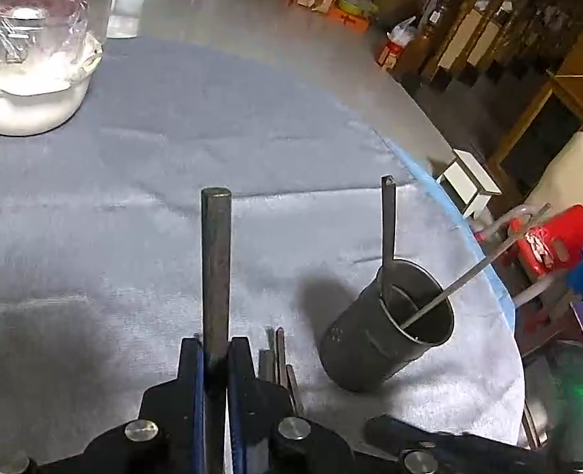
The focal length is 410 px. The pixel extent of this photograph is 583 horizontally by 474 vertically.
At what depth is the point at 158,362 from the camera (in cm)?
29.5

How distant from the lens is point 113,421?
0.249 metres

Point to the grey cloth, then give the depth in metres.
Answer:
(8, 254), 0.290 metres

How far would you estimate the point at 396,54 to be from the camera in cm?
315.7

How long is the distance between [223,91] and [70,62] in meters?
0.296

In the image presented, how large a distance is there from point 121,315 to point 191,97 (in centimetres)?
37.3

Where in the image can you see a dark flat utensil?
(214,267)

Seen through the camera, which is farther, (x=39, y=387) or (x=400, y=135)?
(x=400, y=135)

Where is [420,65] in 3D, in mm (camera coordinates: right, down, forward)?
(1110, -1381, 3080)

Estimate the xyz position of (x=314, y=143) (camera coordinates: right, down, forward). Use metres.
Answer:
(0.037, -0.141, 0.616)

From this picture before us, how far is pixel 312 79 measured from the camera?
2.451 meters

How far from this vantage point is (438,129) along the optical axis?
2763 mm

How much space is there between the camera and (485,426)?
1.278 ft

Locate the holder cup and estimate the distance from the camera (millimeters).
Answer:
[387,341], 303 millimeters

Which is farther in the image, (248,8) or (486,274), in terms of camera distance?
(248,8)

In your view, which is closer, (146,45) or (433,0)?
(146,45)

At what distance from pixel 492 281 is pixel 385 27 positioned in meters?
4.365

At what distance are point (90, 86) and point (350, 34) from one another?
3774mm

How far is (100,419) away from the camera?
0.245 m

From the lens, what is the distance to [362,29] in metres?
4.008
